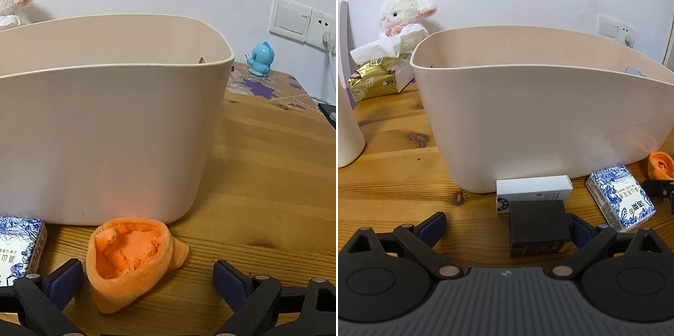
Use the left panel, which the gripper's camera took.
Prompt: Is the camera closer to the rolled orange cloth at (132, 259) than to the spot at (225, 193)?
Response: yes

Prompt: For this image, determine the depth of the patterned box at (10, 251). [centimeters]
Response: I'd estimate 13.1 centimeters.

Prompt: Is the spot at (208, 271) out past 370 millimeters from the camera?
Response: no

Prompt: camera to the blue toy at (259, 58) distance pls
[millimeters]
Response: That's 449 millimeters.

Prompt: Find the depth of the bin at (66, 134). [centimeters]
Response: It's 11.1 centimeters away.

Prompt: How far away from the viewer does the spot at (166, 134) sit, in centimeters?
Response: Maybe 11.8 centimeters.

